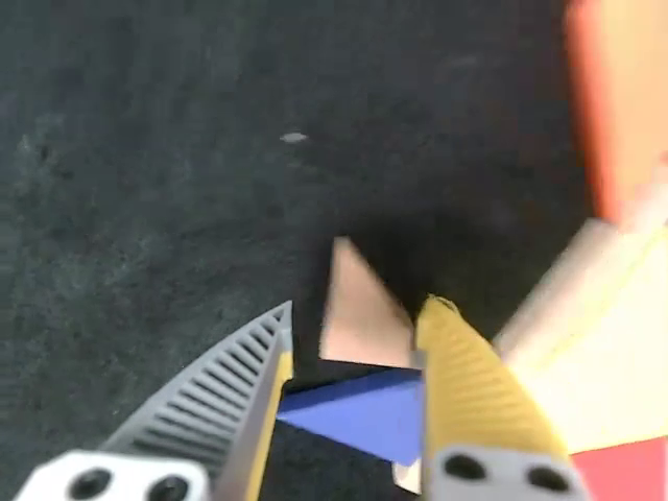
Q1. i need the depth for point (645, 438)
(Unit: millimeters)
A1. I'd say 141 mm.

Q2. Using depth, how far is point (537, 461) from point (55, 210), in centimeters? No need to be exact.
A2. Roughly 12 cm.

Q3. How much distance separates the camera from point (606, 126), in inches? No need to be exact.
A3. Estimated at 4 in.

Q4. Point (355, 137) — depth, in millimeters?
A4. It's about 112 mm away.

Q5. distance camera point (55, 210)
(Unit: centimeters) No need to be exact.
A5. Roughly 12 cm from the viewpoint.

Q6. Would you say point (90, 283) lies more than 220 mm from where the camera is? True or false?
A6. false

